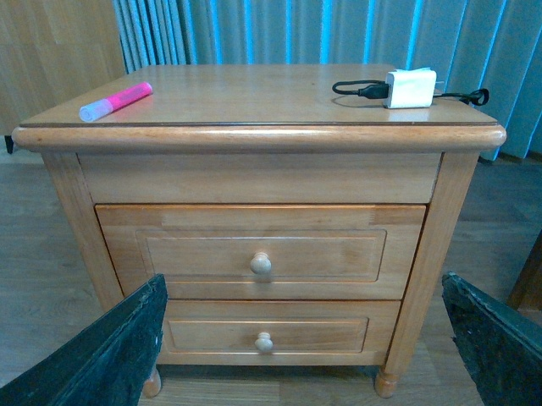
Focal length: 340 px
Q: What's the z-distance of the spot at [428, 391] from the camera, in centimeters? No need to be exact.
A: The camera is 58 cm from the spot at [428, 391].
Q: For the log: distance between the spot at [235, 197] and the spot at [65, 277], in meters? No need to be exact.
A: It's about 0.69 m.
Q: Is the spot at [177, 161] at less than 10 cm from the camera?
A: no
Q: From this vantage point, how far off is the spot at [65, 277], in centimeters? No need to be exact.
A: The camera is 83 cm from the spot at [65, 277].
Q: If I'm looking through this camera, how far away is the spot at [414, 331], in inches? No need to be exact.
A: The depth is 19 in.
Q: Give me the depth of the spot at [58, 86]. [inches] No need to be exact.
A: I'd estimate 51 in.
